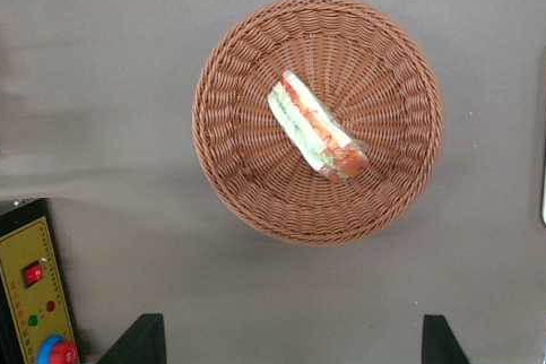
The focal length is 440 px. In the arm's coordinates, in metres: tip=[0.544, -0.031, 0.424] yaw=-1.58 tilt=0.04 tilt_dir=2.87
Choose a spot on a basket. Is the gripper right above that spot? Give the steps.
Basket: at (236, 188)
Where the gripper would land: (318, 175)
Gap right in the image ~ -0.106 m
Gap up in the image ~ -0.034 m
Image right, in the arm's axes = (cos(yaw), sin(yaw)) = (cos(-1.58), sin(-1.58)) = (-0.009, -1.000)
Image up, in the arm's axes = (-sin(yaw), cos(yaw)) = (1.000, -0.009)
Move = gap right * image right + gap up * image up = -0.106 * (-0.009, -1.000) + (-0.034) * (1.000, -0.009) = (-0.033, 0.106) m
New position = tip + move = (0.544, -0.031) + (-0.033, 0.106) = (0.511, 0.075) m
Length of the move = sqrt((-0.033)**2 + 0.106**2) = 0.111 m
Lined up (within 0.02 m)? 0.111 >= 0.02, so no
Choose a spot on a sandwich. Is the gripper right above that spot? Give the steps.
Sandwich: at (317, 128)
Where the gripper would land: (318, 175)
Gap right in the image ~ -0.001 m
Gap up in the image ~ 0.045 m
Image right, in the arm's axes = (cos(yaw), sin(yaw)) = (cos(-1.58), sin(-1.58)) = (-0.009, -1.000)
Image up, in the arm's axes = (-sin(yaw), cos(yaw)) = (1.000, -0.009)
Move = gap right * image right + gap up * image up = -0.001 * (-0.009, -1.000) + 0.045 * (1.000, -0.009) = (0.045, 0.001) m
New position = tip + move = (0.544, -0.031) + (0.045, 0.001) = (0.589, -0.030) m
Length of the move = sqrt(0.045**2 + 0.001**2) = 0.045 m
Lined up (within 0.02 m)? 0.045 >= 0.02, so no
